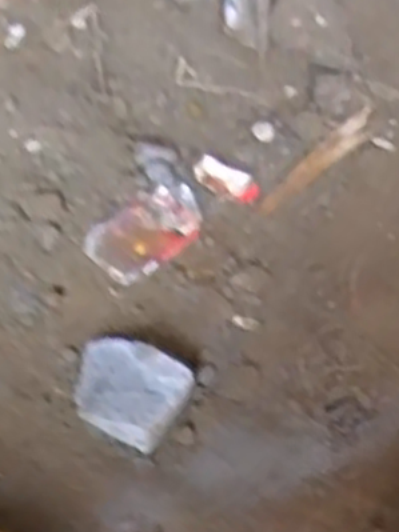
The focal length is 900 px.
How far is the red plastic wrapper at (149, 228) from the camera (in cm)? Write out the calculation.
Edge pixels: (93, 262), (192, 193)
True span: about 11.6 cm
Apparent span = sqrt((192 - 93)^2 + (262 - 193)^2) = 121 px
Distance = focal length * true span / apparent span = 900 * 11.6 / 121 = 86.3 cm
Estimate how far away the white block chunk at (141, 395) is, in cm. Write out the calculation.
Edge pixels: (81, 355), (180, 413)
True span: about 9.7 cm
Apparent span = sqrt((180 - 81)^2 + (413 - 355)^2) = 115 px
Distance = focal length * true span / apparent span = 900 * 9.7 / 115 = 75.9 cm
